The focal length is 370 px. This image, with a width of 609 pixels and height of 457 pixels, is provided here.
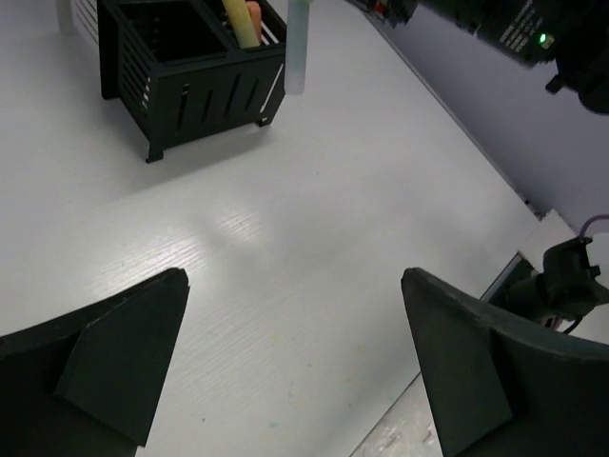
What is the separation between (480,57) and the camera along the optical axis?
727 millimetres

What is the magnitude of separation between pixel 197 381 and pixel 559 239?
699 millimetres

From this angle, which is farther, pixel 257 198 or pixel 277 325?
pixel 257 198

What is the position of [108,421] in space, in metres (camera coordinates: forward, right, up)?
(0.092, -0.050, -0.047)

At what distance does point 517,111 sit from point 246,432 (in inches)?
28.85

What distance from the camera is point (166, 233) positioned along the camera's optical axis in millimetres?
399

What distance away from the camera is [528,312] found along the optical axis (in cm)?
53.0

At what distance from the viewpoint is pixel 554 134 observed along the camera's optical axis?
0.692 metres

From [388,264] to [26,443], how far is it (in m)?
0.469

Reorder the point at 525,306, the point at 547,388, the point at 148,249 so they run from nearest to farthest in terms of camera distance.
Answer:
the point at 547,388 → the point at 148,249 → the point at 525,306

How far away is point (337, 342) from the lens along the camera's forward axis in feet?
1.399

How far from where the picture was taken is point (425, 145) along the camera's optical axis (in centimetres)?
67.1

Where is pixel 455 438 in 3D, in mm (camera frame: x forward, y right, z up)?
(97, 39, -54)

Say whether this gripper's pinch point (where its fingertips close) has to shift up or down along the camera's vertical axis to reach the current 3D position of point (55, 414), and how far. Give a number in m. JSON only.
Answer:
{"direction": "down", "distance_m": 0.020}

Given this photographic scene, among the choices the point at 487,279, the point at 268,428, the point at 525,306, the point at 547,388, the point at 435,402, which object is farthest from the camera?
the point at 487,279

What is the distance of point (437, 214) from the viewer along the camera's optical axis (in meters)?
0.598

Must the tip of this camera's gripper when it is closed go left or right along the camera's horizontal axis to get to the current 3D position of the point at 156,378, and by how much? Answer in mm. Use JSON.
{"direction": "left", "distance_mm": 43}

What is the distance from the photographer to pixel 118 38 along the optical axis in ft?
1.187

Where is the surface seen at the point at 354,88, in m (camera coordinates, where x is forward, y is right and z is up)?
(0.656, 0.083, 0.257)

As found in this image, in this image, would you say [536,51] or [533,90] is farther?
[533,90]

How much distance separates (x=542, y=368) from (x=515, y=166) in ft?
2.694

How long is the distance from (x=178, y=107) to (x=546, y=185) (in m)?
0.709

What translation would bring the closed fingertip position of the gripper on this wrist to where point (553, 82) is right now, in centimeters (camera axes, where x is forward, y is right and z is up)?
(11.5, 18.3, 12.5)

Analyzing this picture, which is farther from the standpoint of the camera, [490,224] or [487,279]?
[490,224]

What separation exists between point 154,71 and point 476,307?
0.330 meters

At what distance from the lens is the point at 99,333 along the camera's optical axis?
0.088m

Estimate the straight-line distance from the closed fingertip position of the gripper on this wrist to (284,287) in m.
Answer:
0.284
